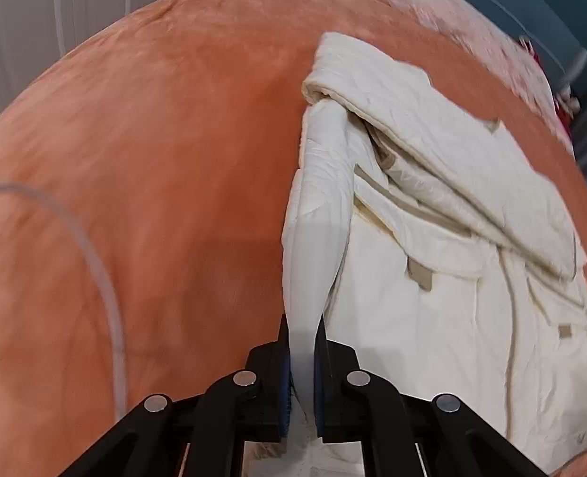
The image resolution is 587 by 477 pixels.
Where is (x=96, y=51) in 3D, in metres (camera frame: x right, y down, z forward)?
(-0.238, -0.227, 0.234)

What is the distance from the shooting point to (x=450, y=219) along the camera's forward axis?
223 mm

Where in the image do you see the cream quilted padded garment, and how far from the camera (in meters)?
(443, 269), 0.193 meters

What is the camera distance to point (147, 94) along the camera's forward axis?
0.226 metres

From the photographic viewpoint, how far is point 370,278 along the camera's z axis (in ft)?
0.553

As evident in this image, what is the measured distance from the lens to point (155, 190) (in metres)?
0.187

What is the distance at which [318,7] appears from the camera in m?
0.509

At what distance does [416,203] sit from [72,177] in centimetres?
26.6

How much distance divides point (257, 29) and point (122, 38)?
0.198 metres

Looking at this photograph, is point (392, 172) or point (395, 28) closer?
point (392, 172)

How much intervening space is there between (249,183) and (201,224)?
0.167 ft

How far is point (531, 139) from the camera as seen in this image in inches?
24.67

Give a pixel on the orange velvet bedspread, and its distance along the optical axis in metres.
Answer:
(136, 176), 0.186 metres

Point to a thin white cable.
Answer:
(80, 242)

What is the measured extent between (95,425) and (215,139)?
22.3 centimetres

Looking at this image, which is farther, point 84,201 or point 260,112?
point 260,112

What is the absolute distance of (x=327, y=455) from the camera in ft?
0.387

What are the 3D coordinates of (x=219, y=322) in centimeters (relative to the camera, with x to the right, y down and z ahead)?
(-4.4, 4.9, 16.4)

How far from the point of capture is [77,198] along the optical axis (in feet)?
0.534

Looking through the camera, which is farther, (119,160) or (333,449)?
(119,160)
